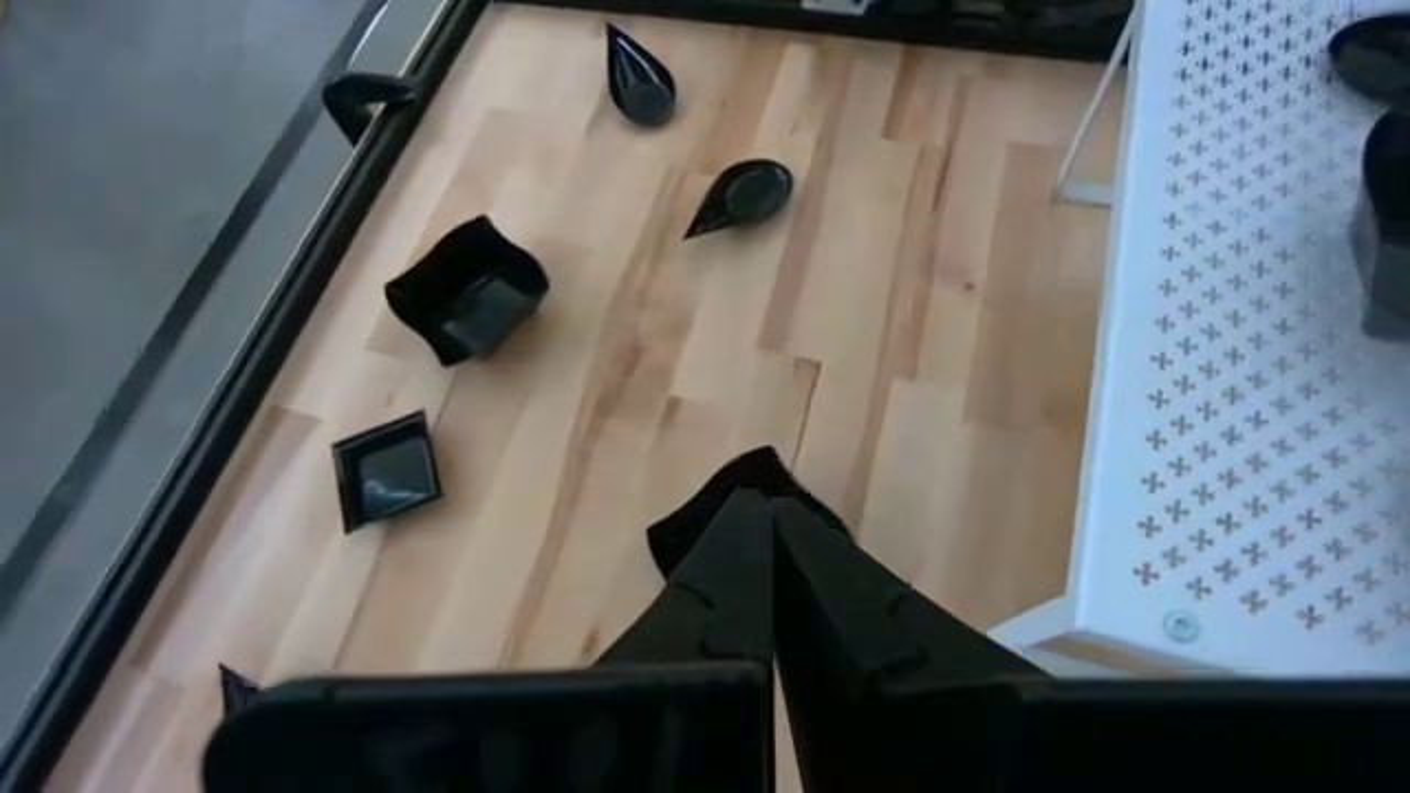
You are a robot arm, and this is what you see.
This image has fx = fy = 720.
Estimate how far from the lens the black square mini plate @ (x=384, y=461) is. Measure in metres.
0.443 m
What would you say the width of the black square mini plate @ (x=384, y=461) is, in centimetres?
5.8 cm
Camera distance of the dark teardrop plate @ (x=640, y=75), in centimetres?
53.8 cm
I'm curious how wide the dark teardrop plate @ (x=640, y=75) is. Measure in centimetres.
4.4 cm
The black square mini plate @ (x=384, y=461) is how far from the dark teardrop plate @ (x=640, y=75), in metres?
0.335 m
